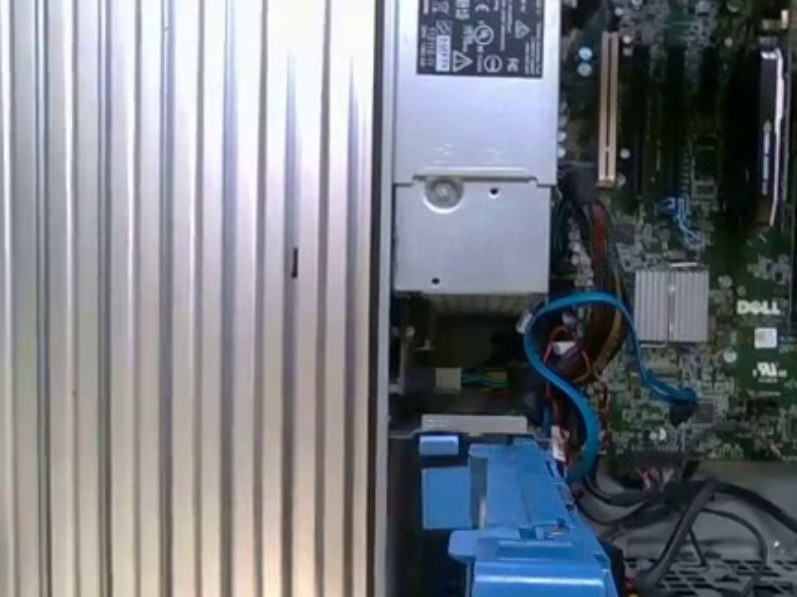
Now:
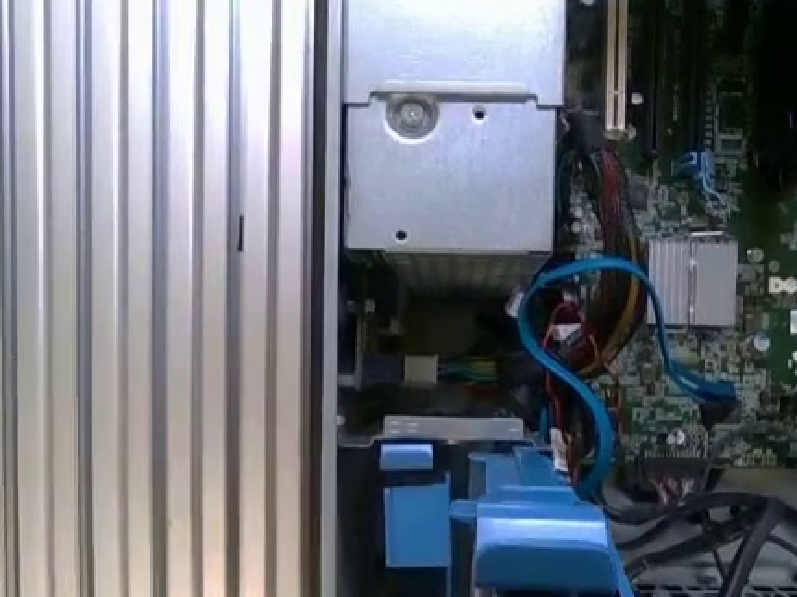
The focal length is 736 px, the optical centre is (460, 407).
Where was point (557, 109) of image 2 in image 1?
[551, 187]
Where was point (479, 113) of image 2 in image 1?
[494, 190]
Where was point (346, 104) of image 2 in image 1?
[395, 183]
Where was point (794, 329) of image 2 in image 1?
[758, 344]
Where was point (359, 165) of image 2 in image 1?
[405, 229]
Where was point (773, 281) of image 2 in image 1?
[741, 304]
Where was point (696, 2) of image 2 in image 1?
[675, 73]
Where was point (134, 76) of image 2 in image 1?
[208, 134]
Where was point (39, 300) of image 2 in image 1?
[130, 319]
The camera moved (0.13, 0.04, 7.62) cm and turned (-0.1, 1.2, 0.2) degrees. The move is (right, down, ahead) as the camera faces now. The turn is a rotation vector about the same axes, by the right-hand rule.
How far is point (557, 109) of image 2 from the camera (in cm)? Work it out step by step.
Same point in image 1: (551, 187)
Lens distortion: small
With the camera's turn undone = (551, 187) rotated by (0.1, -1.2, -0.2) degrees = (535, 186)
Shift in y = 186 - 109 = 77 px
Pixels from centre = 186 - 407 = -221 px
Depth = (focal length * move down - pixels from centre * move ahead) / shift = (736 * 0.04 - (-221) * 7.62) / 77 = (29.44 - (-1684.02)) / 77 = 1713.46 / 77 = 22.3 cm
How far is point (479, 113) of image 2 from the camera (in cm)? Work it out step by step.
Same point in image 1: (494, 190)
Lens distortion: small
With the camera's turn undone = (494, 190) rotated by (0.1, -1.2, -0.2) degrees = (478, 189)
Shift in y = 189 - 113 = 76 px
Pixels from centre = 189 - 407 = -218 px
Depth = (focal length * move down - pixels from centre * move ahead) / shift = (736 * 0.04 - (-218) * 7.62) / 76 = (29.44 - (-1661.16)) / 76 = 1690.6 / 76 = 22.2 cm
